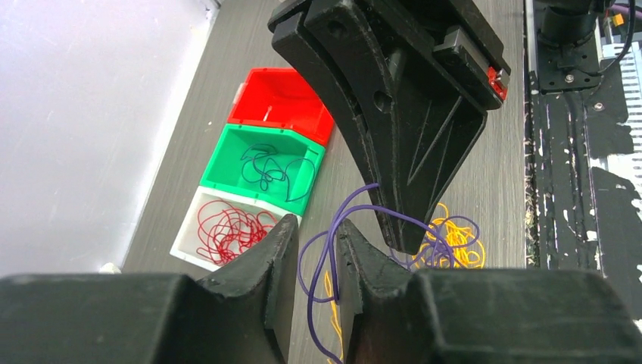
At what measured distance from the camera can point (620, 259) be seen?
367 millimetres

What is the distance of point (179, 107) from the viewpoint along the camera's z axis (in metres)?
0.783

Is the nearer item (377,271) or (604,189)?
(377,271)

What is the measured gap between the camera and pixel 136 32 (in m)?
0.698

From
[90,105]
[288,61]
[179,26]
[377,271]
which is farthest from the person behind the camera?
[179,26]

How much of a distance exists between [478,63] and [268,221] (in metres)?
0.436

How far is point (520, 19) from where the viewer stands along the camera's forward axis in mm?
530

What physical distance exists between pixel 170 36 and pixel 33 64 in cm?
30.7

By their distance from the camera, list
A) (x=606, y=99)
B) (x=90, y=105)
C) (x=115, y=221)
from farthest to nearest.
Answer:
(x=115, y=221)
(x=90, y=105)
(x=606, y=99)

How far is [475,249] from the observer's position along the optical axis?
43.0 cm

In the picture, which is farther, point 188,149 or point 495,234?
point 188,149

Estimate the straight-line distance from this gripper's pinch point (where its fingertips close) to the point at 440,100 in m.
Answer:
0.083

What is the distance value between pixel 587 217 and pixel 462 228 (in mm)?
143

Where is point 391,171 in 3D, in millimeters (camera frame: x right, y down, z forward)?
(32, -6, 149)

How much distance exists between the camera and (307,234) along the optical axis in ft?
1.741

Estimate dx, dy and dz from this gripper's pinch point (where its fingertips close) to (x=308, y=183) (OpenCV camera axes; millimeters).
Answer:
(-16, -19, 375)

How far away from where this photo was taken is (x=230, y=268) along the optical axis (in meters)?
0.087

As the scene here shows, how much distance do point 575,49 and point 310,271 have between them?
1.664 feet

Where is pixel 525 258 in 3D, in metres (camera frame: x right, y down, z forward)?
(0.256, 0.093, 0.404)

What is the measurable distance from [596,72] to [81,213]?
0.873 meters

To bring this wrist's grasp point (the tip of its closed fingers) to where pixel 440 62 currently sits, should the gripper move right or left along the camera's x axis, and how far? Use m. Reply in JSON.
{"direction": "right", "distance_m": 0.053}

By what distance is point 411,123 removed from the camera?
0.151m

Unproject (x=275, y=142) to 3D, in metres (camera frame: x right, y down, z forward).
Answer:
(-0.076, -0.072, 0.560)

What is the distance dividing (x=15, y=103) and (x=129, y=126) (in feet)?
0.626

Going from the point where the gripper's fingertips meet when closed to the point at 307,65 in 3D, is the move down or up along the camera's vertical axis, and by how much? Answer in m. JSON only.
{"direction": "up", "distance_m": 0.069}

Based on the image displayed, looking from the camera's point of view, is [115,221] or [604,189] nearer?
[604,189]

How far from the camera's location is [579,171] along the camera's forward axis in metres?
0.416
